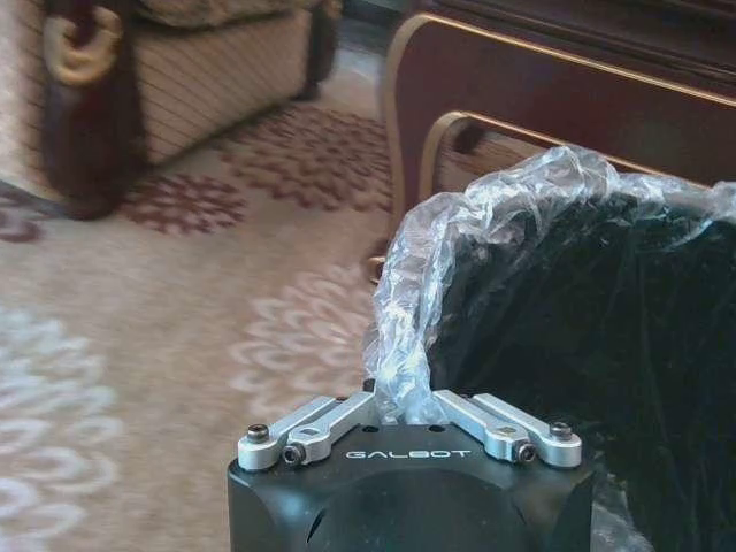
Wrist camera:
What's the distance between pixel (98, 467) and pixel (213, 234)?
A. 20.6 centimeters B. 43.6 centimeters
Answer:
B.
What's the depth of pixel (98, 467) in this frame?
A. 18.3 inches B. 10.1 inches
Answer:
A.
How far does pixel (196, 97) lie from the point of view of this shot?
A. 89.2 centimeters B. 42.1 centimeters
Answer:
A.
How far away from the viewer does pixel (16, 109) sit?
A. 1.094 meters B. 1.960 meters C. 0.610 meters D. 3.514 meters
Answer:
C.
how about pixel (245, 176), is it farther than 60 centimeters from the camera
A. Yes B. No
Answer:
A.
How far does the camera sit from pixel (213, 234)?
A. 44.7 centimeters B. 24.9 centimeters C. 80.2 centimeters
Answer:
C.
